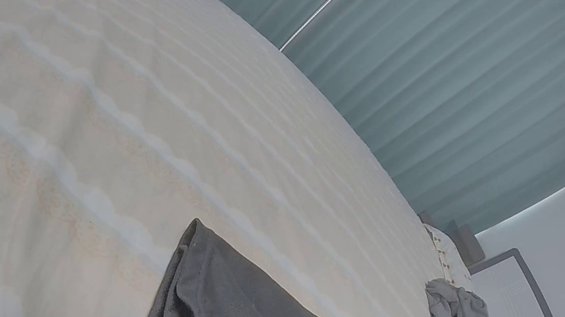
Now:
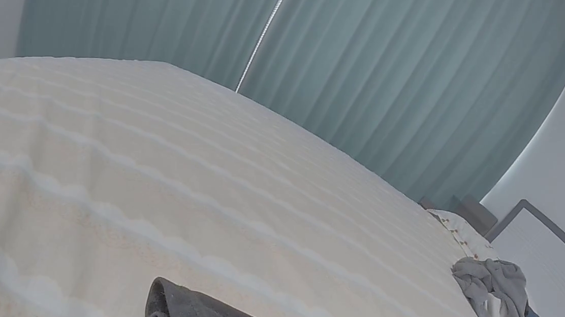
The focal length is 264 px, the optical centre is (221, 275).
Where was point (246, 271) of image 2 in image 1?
[259, 228]
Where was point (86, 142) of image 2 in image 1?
[142, 71]
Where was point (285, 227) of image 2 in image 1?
[297, 201]
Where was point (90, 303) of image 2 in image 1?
[137, 221]
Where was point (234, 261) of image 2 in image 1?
[252, 218]
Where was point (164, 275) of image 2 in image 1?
[200, 216]
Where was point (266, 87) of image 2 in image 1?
[311, 56]
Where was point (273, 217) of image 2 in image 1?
[289, 189]
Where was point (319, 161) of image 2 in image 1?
[340, 147]
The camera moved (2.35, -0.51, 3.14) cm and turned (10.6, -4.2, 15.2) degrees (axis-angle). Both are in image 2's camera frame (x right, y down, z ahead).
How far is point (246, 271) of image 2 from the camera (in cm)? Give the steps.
Match in image 1: (259, 228)
Lens distortion: small
Corrected for the turn = (259, 228) rotated by (-10.6, 4.2, -15.2) degrees = (271, 266)
Disparity in x = 271 - 246 = 25 px
Pixels from centre = 271 - 221 = 50 px
Depth = (focal length * move right - pixels from centre * move ahead) / disparity = (264 * 2.35 - 50 * 3.14) / 25 = (620.4 - 157) / 25 = 463.4 / 25 = 18.5 cm
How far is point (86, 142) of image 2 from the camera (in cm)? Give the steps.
Match in image 1: (142, 71)
Lens distortion: too large to triangulate
Depth: about 21.5 cm
